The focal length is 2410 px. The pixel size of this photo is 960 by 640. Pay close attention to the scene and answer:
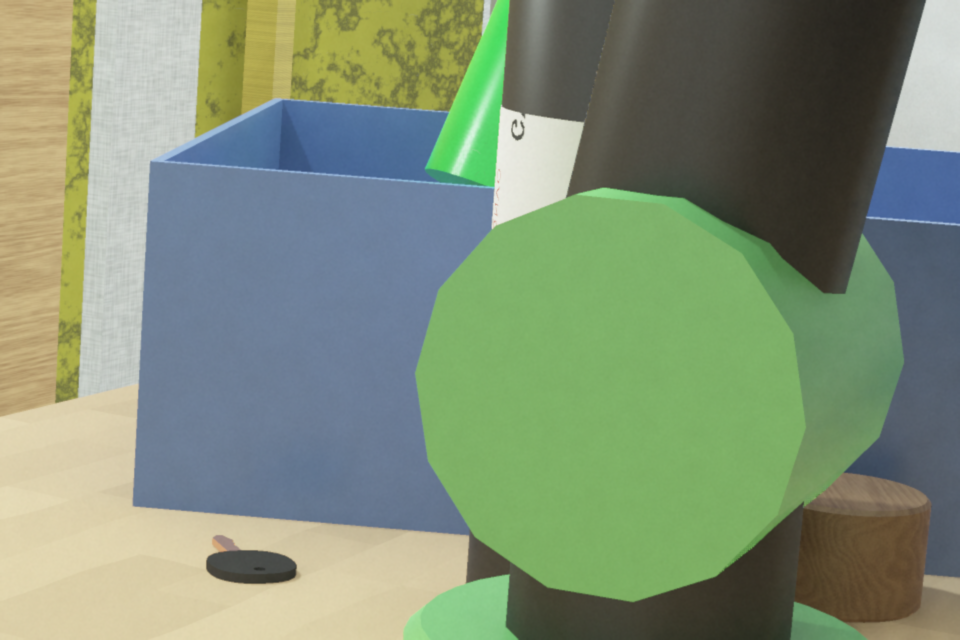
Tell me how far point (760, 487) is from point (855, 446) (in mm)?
71

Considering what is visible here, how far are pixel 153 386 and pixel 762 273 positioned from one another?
340 mm

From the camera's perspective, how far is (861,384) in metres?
0.582

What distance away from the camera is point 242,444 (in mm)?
828

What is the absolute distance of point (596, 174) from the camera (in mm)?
568

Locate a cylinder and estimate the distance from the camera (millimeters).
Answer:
(864, 550), 752 millimeters

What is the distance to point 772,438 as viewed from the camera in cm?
53.6

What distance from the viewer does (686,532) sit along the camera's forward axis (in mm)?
546

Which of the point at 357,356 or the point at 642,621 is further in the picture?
the point at 357,356

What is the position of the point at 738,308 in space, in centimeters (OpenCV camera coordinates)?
(5.7, -0.3, 53.5)

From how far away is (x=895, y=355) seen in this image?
618 millimetres

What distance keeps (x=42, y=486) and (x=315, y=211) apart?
0.469 feet

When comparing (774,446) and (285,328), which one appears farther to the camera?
(285,328)

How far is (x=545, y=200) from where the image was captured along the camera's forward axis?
68.2 centimetres

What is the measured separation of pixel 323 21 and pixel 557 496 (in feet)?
10.789

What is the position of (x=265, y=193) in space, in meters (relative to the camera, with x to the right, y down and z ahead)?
(-0.072, -0.043, 0.814)

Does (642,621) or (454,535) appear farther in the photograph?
(454,535)

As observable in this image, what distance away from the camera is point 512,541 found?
56.3 centimetres
